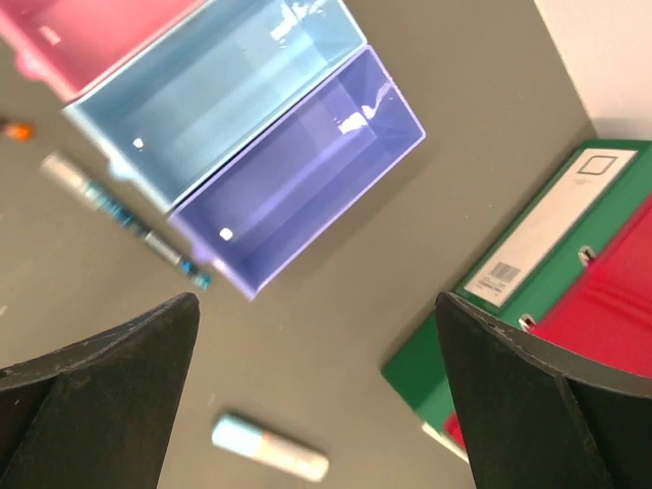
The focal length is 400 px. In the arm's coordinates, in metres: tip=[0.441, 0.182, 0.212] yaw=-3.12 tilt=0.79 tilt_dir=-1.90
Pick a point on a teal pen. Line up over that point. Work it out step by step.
Teal pen: pixel (57, 167)
Going straight down, the gripper lands at: (243, 241)
Offset right in the image ≈ -0.128 m
Offset up in the image ≈ 0.056 m
Image right, in the arm's axes = (cos(yaw), sin(yaw)) = (cos(-3.12), sin(-3.12)) = (-1.000, -0.022)
Image up, in the arm's axes = (-sin(yaw), cos(yaw)) = (0.022, -1.000)
Move = offset right · image right + offset up · image up = -0.128 · (-1.000, -0.022) + 0.056 · (0.022, -1.000) = (0.129, -0.053) m
Target = tip + move = (0.441, 0.182) + (0.129, -0.053) = (0.570, 0.129) m
Distance to move = √(0.129² + (-0.053)²) = 0.139 m
Lined up before the move (within 0.02 m)? 0.139 ≥ 0.02, so no
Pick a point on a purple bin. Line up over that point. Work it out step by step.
Purple bin: pixel (255, 216)
Going straight down, the gripper lands at: (243, 241)
Offset right in the image ≈ 0.009 m
Offset up in the image ≈ 0.021 m
Image right, in the arm's axes = (cos(yaw), sin(yaw)) = (cos(-3.12), sin(-3.12)) = (-1.000, -0.022)
Image up, in the arm's axes = (-sin(yaw), cos(yaw)) = (0.022, -1.000)
Move = offset right · image right + offset up · image up = 0.009 · (-1.000, -0.022) + 0.021 · (0.022, -1.000) = (-0.009, -0.021) m
Target = tip + move = (0.441, 0.182) + (-0.009, -0.021) = (0.432, 0.161) m
Distance to move = √((-0.009)² + (-0.021)²) = 0.023 m
Lined up before the move (within 0.02 m)? 0.023 ≥ 0.02, so no
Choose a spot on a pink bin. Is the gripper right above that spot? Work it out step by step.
Pink bin: pixel (71, 43)
Going straight down, the gripper lands at: (243, 241)
Offset right in the image ≈ -0.112 m
Offset up in the image ≈ 0.138 m
Image right, in the arm's axes = (cos(yaw), sin(yaw)) = (cos(-3.12), sin(-3.12)) = (-1.000, -0.022)
Image up, in the arm's axes = (-sin(yaw), cos(yaw)) = (0.022, -1.000)
Move = offset right · image right + offset up · image up = -0.112 · (-1.000, -0.022) + 0.138 · (0.022, -1.000) = (0.115, -0.136) m
Target = tip + move = (0.441, 0.182) + (0.115, -0.136) = (0.556, 0.046) m
Distance to move = √(0.115² + (-0.136)²) = 0.178 m
Lined up (within 0.02 m)? 0.178 ≥ 0.02, so no
